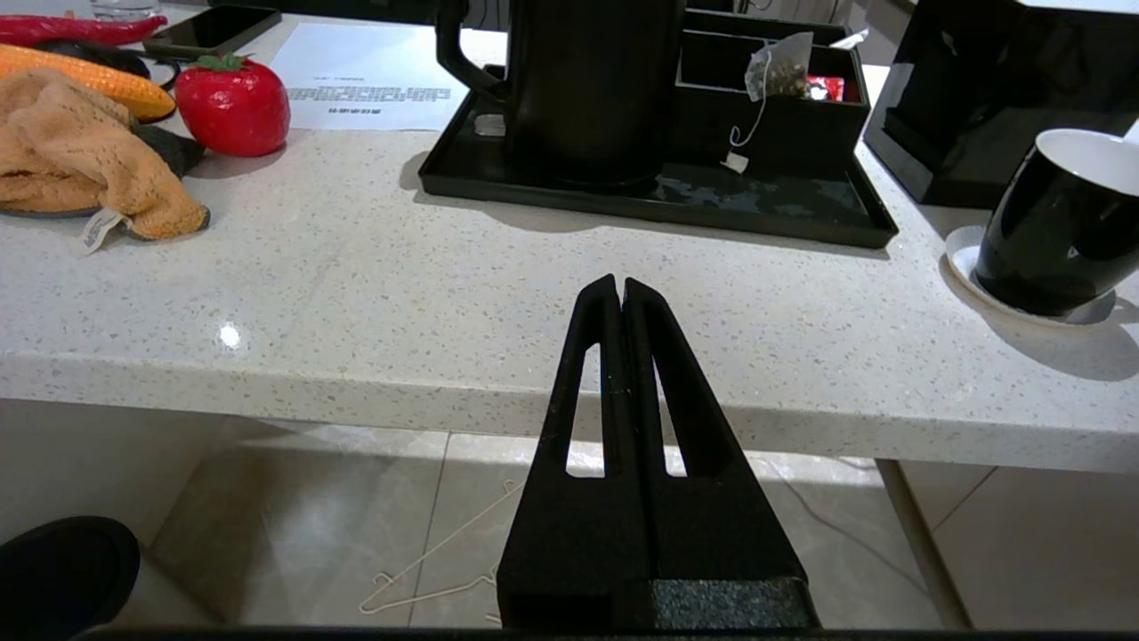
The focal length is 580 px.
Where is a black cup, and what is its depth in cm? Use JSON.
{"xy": [1059, 231], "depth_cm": 34.5}
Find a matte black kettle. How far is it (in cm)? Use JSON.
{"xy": [586, 79], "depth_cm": 40.4}
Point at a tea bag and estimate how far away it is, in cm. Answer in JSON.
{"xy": [780, 70], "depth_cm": 45.9}
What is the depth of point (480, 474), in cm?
119.4
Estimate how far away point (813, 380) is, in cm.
32.2
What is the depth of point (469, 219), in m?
0.406
